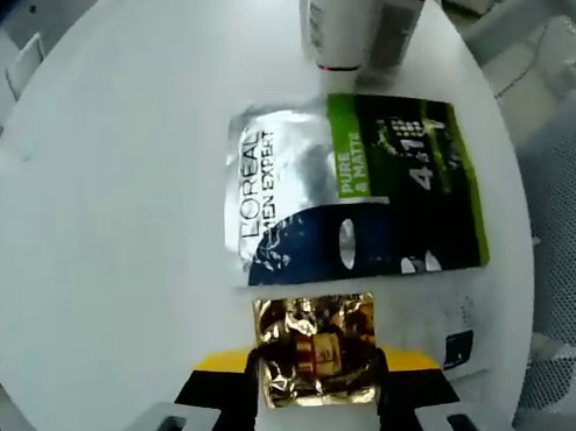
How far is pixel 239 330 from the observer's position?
0.398ft

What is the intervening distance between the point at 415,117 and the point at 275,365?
0.17 metres

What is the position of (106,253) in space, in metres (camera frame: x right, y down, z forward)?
(-0.133, 0.022, 0.143)

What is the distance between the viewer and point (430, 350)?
10.6 centimetres

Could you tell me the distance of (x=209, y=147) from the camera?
0.15 m

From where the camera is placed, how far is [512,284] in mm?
108

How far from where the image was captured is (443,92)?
148 mm

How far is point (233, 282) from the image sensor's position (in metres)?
0.13

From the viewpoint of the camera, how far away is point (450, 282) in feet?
0.38

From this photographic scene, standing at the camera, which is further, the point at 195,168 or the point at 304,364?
the point at 195,168

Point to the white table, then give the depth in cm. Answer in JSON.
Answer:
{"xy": [109, 249], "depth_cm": 14.3}

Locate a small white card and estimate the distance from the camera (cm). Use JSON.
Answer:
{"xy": [452, 337], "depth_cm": 10.6}

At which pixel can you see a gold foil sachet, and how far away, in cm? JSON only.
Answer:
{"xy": [318, 348], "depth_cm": 11.4}

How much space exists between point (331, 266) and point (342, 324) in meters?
0.03

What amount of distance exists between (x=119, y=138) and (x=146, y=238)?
3.98 inches

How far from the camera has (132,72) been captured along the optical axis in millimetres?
194

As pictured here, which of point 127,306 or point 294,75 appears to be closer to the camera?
point 127,306

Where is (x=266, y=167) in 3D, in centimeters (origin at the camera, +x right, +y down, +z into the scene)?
(-1.3, -2.8, 14.2)

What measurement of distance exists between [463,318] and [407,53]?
21.0cm
